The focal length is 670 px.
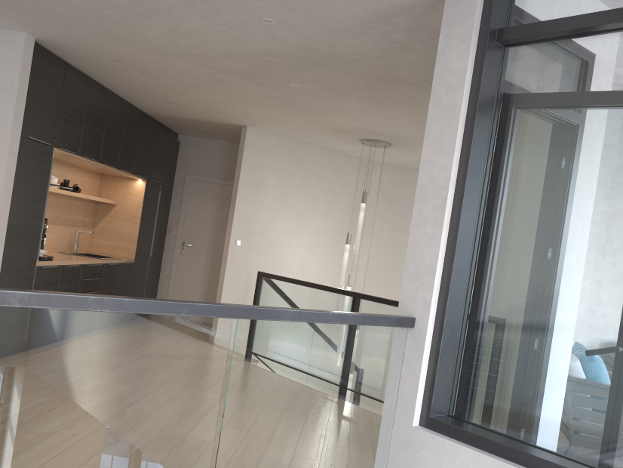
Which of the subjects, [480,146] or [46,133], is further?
[46,133]

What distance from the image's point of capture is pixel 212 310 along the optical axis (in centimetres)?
245

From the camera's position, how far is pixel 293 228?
884 centimetres

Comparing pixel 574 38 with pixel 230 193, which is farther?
pixel 230 193

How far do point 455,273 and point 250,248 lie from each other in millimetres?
5494

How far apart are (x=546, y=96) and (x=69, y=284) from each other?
532 cm

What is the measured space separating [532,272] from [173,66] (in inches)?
153

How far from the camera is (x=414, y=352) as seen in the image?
3167 millimetres

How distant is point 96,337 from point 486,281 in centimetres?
179

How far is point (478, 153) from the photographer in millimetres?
3164

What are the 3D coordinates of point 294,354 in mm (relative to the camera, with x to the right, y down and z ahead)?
(-70, 496, 2746)

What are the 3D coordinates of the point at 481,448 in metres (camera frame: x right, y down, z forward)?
(0.74, 0.93, 2.87)

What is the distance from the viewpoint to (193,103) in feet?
24.0

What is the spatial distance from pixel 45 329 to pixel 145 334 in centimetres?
34

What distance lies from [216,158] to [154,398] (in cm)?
777

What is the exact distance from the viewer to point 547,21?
9.76 ft

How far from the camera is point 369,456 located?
3.09 metres

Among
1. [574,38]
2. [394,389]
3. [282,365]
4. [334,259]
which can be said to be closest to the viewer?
[282,365]

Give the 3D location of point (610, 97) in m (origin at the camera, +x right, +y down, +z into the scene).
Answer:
(1.24, -0.56, 2.78)

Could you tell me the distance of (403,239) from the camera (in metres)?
9.64

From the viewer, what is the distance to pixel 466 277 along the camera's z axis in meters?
3.19

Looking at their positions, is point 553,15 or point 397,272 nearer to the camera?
point 553,15

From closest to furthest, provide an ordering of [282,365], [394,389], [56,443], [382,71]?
[56,443] < [282,365] < [394,389] < [382,71]
